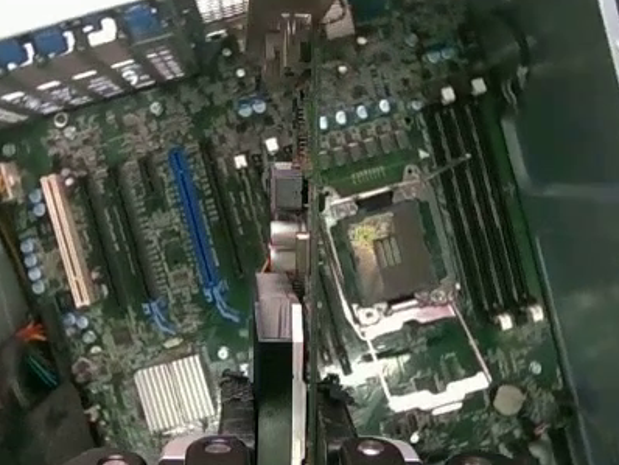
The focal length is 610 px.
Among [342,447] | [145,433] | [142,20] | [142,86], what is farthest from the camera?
[145,433]

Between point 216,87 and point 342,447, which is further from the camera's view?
point 216,87

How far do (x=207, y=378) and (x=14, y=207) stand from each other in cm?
16.9

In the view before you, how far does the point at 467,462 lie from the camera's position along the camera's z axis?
0.10 m

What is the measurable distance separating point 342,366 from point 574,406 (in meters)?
0.15

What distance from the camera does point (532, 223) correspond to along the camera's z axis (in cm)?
40.3

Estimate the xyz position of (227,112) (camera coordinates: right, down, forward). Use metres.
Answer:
(-0.053, -0.078, 0.391)

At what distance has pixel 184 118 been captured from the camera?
15.32 inches

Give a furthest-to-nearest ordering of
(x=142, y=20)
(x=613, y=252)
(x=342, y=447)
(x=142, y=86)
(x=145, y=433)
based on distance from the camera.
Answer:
(x=145, y=433) > (x=142, y=86) > (x=613, y=252) > (x=142, y=20) > (x=342, y=447)

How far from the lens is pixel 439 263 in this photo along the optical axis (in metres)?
0.41

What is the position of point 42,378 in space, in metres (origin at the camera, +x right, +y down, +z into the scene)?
(-0.162, 0.089, 0.362)

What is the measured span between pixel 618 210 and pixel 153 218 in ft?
0.86

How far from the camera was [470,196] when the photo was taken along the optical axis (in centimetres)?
40.5

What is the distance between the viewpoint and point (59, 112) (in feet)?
1.26

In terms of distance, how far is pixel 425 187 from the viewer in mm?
403

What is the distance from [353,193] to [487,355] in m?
0.14

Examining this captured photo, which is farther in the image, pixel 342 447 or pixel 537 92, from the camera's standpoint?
pixel 537 92

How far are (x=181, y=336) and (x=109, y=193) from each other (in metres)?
0.10

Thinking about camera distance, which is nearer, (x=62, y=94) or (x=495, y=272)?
(x=62, y=94)

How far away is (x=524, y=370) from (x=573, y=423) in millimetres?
47

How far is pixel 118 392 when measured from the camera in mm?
397

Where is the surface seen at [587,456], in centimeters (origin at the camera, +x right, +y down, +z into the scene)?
(18.0, 14.6, 42.0)

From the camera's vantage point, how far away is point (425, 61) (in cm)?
39.7
